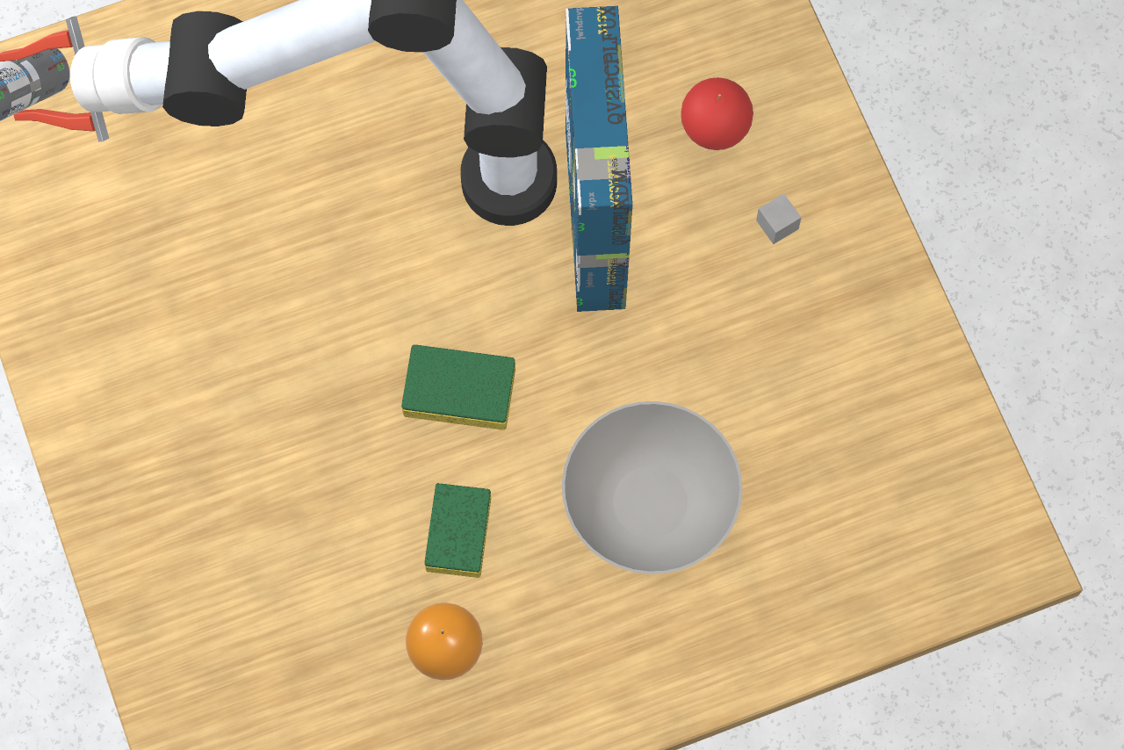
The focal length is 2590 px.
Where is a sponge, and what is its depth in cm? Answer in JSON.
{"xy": [458, 386], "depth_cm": 261.7}
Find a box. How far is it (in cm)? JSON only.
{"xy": [597, 157], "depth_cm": 243.2}
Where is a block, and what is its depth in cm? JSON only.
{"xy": [778, 219], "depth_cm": 267.6}
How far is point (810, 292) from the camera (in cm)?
268.4
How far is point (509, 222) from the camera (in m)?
2.696
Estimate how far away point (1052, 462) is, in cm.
338.0
